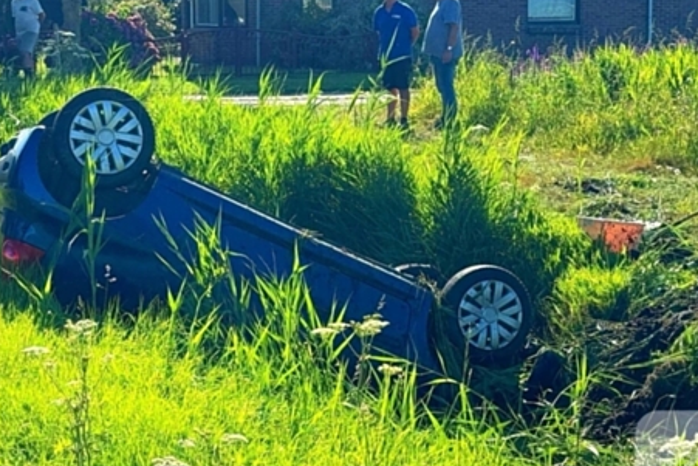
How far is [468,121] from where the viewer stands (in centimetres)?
1624

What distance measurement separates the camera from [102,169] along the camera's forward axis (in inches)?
329

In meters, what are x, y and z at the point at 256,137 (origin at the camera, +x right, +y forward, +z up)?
(-0.66, 11.09, 0.68)

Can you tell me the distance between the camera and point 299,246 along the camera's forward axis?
824cm

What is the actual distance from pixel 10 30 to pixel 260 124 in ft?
58.3

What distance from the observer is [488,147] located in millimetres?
11145

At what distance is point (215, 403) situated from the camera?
6.09m

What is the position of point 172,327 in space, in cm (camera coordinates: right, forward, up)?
(-83, 739, -45)

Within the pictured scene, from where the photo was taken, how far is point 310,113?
11.7 m

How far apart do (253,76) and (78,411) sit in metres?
23.7

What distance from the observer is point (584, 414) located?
8.17 metres

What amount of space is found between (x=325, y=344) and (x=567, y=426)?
3.86ft

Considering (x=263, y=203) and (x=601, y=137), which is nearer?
(x=263, y=203)

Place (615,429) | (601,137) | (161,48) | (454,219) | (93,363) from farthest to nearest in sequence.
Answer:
(161,48)
(601,137)
(454,219)
(615,429)
(93,363)

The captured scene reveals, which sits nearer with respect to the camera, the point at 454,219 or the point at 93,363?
the point at 93,363

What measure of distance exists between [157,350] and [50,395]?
1024mm

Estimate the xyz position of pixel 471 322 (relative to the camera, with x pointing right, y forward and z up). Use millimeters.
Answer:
(658, 8447, -483)

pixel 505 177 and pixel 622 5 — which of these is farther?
pixel 622 5

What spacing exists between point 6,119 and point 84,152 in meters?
5.00

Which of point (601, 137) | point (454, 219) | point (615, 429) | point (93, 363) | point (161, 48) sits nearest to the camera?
point (93, 363)

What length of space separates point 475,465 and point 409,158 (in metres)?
5.34

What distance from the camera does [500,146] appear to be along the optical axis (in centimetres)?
1278

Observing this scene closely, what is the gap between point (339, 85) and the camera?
2614cm
